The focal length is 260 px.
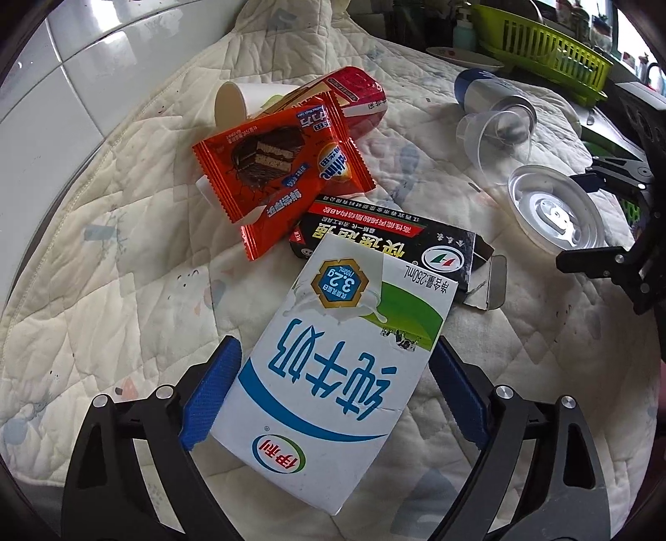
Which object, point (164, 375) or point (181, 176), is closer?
point (164, 375)

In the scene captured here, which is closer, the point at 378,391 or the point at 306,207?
the point at 378,391

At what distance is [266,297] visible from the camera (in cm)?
15.8

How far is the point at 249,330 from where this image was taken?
5.83 inches

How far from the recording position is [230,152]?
0.478 ft

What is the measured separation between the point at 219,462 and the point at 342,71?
0.311 meters

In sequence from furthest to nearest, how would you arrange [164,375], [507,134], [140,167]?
[507,134] > [140,167] > [164,375]

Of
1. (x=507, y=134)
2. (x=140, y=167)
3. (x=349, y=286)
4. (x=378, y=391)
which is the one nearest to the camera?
(x=378, y=391)

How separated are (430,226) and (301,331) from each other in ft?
0.318

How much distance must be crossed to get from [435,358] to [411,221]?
0.270 ft

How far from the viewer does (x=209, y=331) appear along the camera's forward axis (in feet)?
0.496

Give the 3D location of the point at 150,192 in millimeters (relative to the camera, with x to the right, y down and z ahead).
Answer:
(-170, -70, 183)

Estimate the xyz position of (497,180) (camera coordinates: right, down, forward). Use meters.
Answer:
(0.141, -0.077, 0.181)

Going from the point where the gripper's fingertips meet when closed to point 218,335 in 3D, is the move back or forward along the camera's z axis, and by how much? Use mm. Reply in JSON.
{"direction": "forward", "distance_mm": 19}

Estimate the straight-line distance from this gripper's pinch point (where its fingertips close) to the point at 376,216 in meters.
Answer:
0.074

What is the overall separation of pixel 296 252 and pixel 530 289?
0.513ft

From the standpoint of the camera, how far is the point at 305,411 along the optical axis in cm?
8.1

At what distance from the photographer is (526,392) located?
0.101 meters

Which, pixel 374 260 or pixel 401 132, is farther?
pixel 401 132

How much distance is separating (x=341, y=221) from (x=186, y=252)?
13.4cm

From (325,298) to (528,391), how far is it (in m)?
0.126

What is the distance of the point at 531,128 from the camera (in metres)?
0.172

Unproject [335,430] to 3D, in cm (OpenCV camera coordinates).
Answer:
(0.0, 5.6, 7.7)

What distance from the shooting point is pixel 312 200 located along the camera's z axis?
164 mm

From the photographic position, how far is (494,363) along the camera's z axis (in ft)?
0.374

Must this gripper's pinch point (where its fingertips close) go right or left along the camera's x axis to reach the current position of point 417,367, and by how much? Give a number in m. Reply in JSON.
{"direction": "right", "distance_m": 0.030}

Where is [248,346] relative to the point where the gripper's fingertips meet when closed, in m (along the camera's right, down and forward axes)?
(-0.052, 0.012, 0.012)
